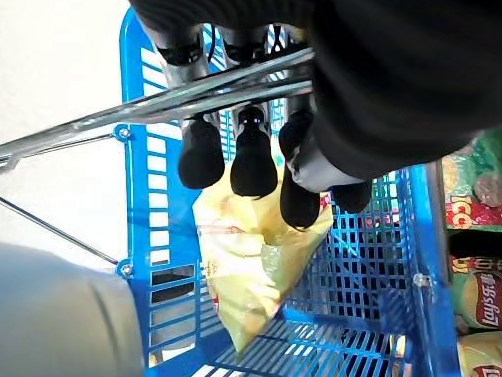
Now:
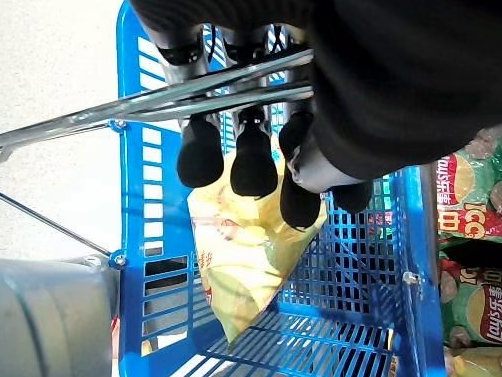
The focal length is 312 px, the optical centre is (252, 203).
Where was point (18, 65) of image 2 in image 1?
[11, 89]
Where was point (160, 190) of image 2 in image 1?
[165, 199]
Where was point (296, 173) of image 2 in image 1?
on the gripper
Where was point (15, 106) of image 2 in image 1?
[10, 129]
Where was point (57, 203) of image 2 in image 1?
[56, 222]
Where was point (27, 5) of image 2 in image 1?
[17, 31]
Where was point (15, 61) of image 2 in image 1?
[8, 86]
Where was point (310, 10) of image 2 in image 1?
on the gripper
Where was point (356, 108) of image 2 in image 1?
on the gripper
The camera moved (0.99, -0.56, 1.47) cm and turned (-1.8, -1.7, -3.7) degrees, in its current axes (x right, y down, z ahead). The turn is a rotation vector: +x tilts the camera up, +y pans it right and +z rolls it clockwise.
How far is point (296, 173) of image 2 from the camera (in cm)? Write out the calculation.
Same point in image 1: it moves with the camera, so can't triangulate
Estimated depth ≈ 10.9 cm
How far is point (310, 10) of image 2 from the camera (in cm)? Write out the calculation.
Same point in image 1: it moves with the camera, so can't triangulate
Estimated depth ≈ 6.0 cm
